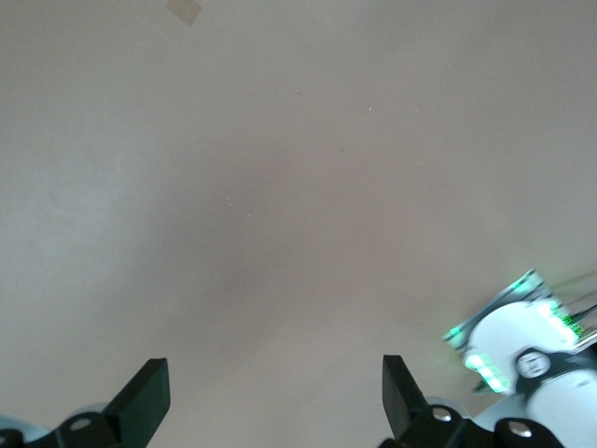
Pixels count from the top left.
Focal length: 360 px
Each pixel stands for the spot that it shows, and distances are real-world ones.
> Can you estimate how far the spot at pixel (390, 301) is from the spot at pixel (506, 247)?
0.210 m
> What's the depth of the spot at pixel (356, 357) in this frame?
0.655 m
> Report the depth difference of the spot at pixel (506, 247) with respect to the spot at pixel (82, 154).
0.159 m
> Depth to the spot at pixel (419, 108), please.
0.468 m
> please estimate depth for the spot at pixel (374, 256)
0.561 m
